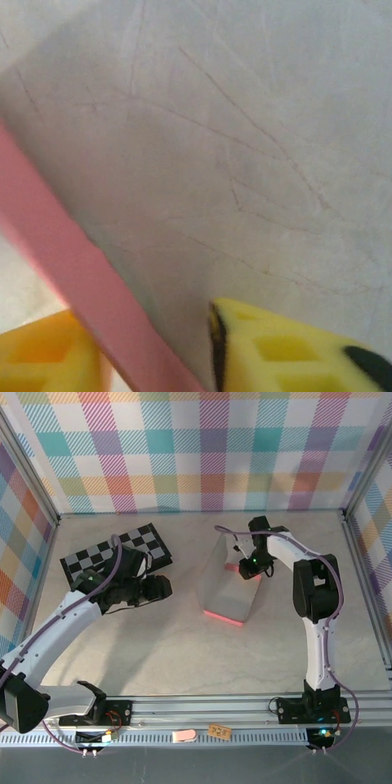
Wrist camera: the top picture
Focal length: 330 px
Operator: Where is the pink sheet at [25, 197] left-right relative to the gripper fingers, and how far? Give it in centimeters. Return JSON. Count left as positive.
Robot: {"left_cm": 3.2}
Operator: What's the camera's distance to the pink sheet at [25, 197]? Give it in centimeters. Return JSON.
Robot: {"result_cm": 7.8}
